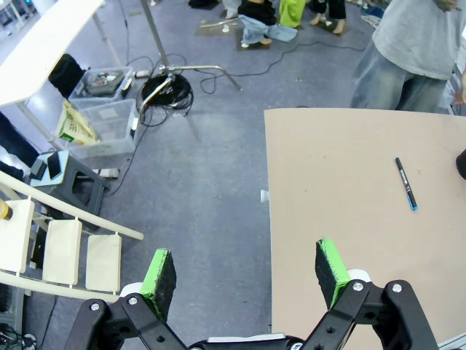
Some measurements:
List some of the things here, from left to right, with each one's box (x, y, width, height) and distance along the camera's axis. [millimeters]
white table: [0, 0, 122, 149], 926 mm
gray step stool: [31, 151, 79, 64], 1143 mm
black smartphone: [47, 152, 14, 27], 1173 mm
black backpack: [49, 53, 36, 46], 1812 mm
clear plastic bin: [66, 99, 73, 60], 1826 mm
clear plastic bin: [68, 66, 65, 44], 1935 mm
metal tripod stand: [141, 0, 101, 90], 1773 mm
white table: [265, 109, 201, 234], 514 mm
black marker pen: [395, 158, 23, 52], 496 mm

